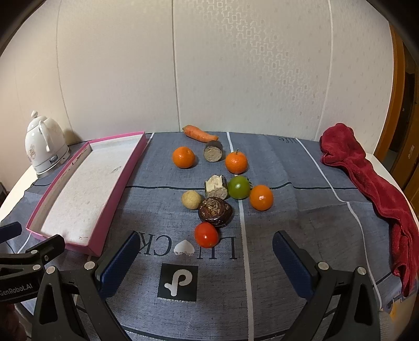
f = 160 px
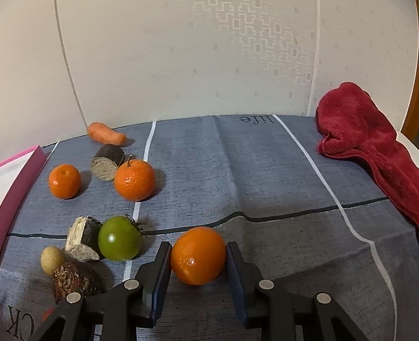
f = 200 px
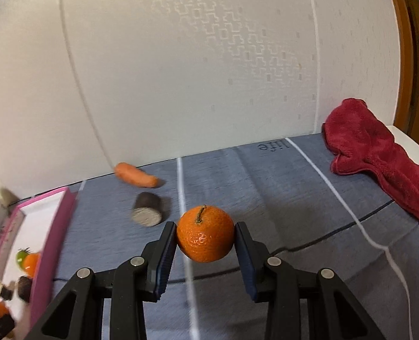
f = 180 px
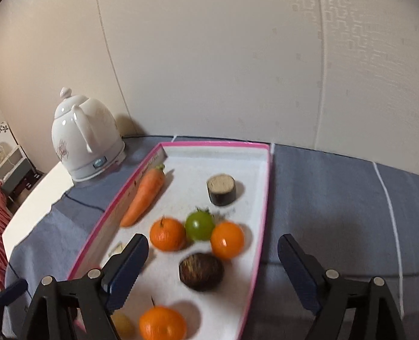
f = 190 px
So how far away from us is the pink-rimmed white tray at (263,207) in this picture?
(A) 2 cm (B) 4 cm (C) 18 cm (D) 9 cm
(C) 18 cm
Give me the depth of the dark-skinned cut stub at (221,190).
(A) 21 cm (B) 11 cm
(A) 21 cm
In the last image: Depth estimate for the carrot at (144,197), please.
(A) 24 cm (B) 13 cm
(A) 24 cm
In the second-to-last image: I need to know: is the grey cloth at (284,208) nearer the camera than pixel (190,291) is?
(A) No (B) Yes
(A) No
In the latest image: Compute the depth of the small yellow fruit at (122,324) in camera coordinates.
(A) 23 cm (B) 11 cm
(B) 11 cm
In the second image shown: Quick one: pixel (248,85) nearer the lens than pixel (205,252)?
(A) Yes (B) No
(B) No
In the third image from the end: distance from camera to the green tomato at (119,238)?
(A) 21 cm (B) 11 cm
(B) 11 cm
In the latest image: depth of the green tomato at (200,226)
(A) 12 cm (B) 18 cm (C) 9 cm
(B) 18 cm
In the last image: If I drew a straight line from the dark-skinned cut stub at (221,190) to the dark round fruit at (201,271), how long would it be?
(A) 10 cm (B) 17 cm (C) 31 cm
(A) 10 cm
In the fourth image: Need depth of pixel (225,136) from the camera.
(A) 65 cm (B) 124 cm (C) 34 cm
(C) 34 cm
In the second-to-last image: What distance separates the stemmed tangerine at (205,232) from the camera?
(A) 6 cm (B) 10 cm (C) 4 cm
(B) 10 cm
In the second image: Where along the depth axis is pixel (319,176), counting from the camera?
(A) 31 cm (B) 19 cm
(B) 19 cm
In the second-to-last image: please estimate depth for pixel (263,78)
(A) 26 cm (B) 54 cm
(A) 26 cm
